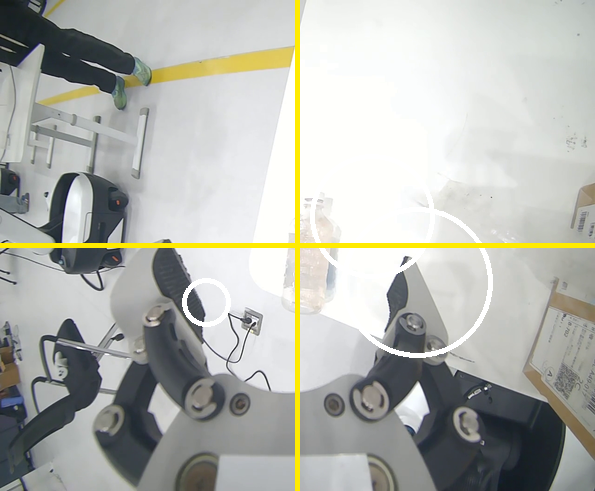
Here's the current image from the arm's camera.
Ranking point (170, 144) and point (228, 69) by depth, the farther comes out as point (170, 144).
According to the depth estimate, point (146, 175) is 1.48 meters from the camera.
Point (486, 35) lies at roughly 0.25 meters from the camera.
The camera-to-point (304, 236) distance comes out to 0.35 meters.
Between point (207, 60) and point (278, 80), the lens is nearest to point (278, 80).
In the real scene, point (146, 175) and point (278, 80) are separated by 1.06 meters, point to point.
